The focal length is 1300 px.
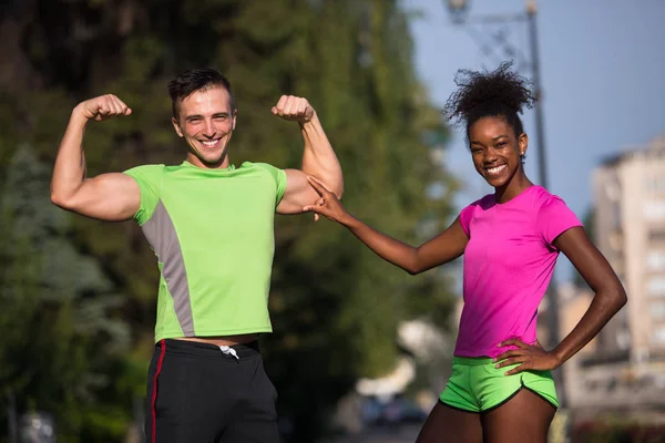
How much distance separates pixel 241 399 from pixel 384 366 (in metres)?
23.7

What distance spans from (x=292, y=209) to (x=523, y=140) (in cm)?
109

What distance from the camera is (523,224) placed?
5441 millimetres

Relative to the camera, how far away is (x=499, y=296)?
17.7 ft

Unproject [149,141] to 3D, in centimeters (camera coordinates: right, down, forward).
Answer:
(-342, -150, 2433)

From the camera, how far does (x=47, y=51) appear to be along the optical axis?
26.0 metres

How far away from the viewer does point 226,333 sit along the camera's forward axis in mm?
5211

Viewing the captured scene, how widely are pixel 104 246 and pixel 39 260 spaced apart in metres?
5.52

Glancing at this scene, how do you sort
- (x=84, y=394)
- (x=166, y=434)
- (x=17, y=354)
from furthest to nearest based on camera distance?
(x=84, y=394) → (x=17, y=354) → (x=166, y=434)

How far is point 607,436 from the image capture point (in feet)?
47.9

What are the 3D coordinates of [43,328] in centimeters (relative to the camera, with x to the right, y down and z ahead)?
(-369, 137, 1669)

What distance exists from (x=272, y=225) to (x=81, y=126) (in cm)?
90

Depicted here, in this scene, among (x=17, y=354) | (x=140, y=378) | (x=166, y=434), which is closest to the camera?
(x=166, y=434)

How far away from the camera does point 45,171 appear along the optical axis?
20.6m

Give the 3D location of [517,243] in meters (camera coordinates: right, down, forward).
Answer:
(0.77, 0.09, 5.42)

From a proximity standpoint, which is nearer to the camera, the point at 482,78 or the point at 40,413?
the point at 482,78

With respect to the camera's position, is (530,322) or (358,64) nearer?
(530,322)

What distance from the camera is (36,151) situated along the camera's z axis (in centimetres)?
2223

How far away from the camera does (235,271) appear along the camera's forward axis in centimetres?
522

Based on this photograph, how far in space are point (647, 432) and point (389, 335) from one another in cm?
1586

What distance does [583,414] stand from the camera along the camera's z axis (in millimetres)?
17547

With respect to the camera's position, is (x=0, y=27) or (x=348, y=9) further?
(x=348, y=9)

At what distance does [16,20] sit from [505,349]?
21.8 metres
